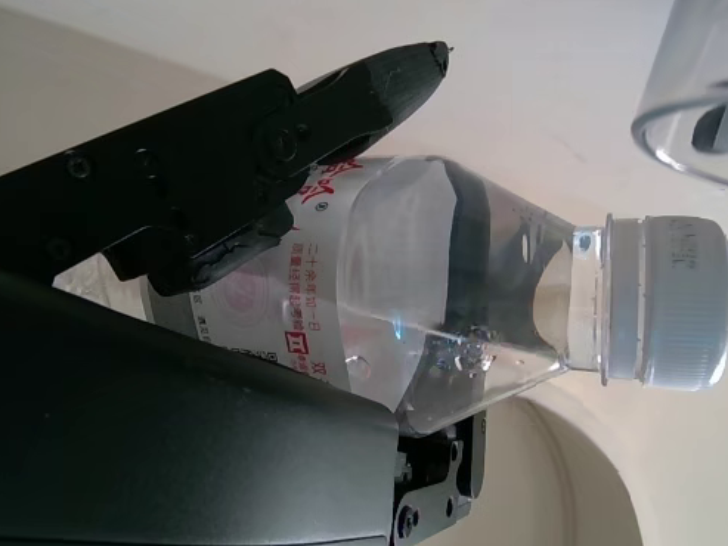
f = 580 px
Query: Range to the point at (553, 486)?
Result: It's 0.864 m away.
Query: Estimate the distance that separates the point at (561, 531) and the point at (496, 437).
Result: My estimate is 0.193 m.
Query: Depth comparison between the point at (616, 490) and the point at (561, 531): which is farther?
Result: The point at (561, 531) sits farther back.
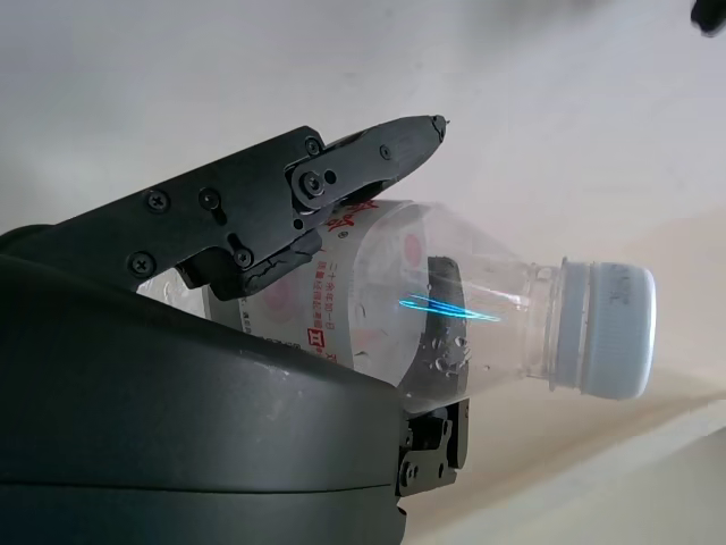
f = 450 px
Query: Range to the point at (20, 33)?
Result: It's 0.156 m away.
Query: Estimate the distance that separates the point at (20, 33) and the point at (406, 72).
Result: My estimate is 0.166 m.
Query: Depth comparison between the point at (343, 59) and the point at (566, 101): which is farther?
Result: The point at (566, 101) sits farther back.
